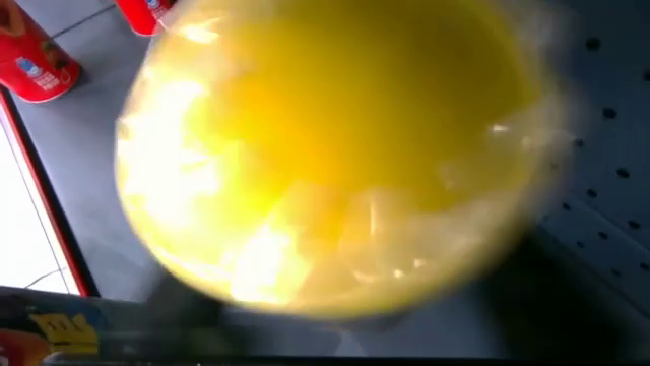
camera-nearest of the surface at x=578, y=35 and the surface at x=632, y=208 = surface at x=578, y=35
the surface at x=110, y=129/the surface at x=140, y=257 farther from lens = surface at x=110, y=129
distance camera to the surface at x=361, y=328 (cm) = 23
